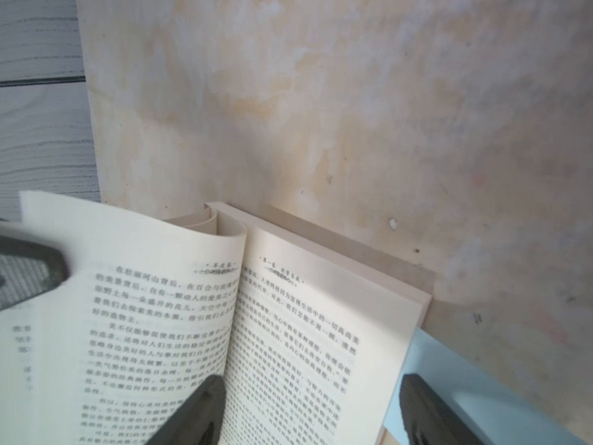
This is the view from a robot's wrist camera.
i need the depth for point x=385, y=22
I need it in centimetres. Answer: Roughly 9.8 centimetres from the viewpoint.
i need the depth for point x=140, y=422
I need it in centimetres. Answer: Roughly 13.8 centimetres from the viewpoint.
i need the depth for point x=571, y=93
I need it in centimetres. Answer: Roughly 6.7 centimetres from the viewpoint.
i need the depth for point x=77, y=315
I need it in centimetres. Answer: Roughly 11.8 centimetres from the viewpoint.
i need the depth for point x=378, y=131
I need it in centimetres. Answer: Roughly 10.5 centimetres from the viewpoint.
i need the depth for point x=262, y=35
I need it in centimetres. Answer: Roughly 13.9 centimetres from the viewpoint.
